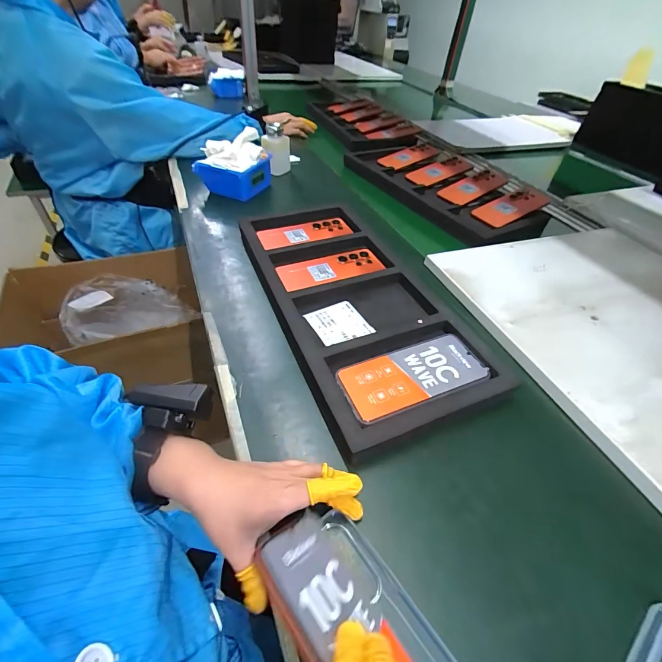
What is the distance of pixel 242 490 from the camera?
0.911 feet

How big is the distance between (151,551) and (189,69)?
6.007 feet

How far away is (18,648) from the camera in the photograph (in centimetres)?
14.2

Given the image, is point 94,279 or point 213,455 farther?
point 94,279

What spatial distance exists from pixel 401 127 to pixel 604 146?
2.429 feet

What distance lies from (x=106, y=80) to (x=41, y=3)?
14.5 cm

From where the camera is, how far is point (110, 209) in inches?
36.48

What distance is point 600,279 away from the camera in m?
0.576

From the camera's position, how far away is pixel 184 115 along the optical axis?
0.820 m

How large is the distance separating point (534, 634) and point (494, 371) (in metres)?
0.236

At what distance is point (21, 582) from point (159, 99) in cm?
92.4

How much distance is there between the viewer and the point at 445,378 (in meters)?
0.399

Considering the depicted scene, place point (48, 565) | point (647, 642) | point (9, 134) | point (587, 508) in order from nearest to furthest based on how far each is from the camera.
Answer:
point (48, 565) < point (647, 642) < point (587, 508) < point (9, 134)

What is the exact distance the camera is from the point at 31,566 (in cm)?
17.0

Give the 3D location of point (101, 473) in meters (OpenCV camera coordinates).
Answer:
(-0.148, 0.092, 0.221)

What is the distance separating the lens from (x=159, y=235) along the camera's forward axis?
103.6cm

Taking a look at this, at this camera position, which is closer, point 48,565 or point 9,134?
point 48,565

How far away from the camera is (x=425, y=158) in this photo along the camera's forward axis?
910 mm

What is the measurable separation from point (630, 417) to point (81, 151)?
3.750ft

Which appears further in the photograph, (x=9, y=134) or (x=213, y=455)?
(x=9, y=134)

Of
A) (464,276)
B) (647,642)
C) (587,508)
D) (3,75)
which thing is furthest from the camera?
(3,75)

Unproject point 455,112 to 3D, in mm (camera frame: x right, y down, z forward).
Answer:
(593, -1043, 1630)

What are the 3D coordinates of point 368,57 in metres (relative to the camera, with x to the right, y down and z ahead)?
(0.255, -1.849, 2.313)
